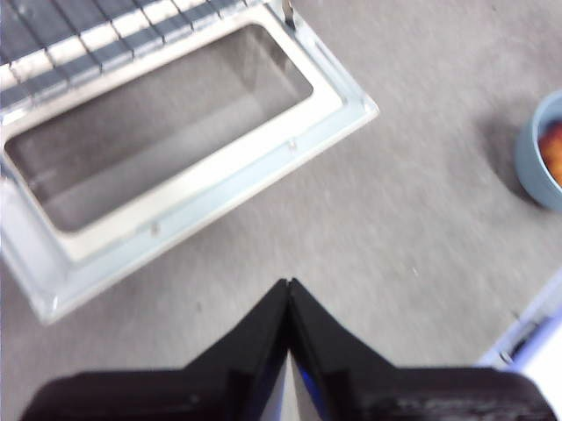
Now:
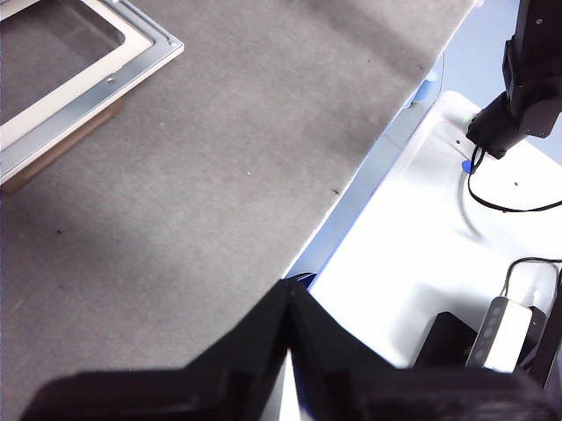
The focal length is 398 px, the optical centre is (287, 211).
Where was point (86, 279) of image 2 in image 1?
hidden
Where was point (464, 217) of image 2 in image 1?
out of view
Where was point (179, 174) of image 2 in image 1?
[336, 258]
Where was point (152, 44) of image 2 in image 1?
[342, 104]
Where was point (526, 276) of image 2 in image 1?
out of view
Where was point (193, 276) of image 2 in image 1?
hidden
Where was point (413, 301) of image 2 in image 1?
out of view
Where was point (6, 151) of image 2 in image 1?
[170, 215]
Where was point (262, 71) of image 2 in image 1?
[450, 142]
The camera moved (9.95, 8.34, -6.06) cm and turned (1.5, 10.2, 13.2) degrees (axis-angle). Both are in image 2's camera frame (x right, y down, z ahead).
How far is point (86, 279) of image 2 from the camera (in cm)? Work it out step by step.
In image 1: hidden, so can't triangulate
Depth by eye ≈ 34.4 cm
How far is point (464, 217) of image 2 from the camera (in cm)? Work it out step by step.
In image 1: out of view, so can't triangulate
Depth by eye ≈ 47.1 cm
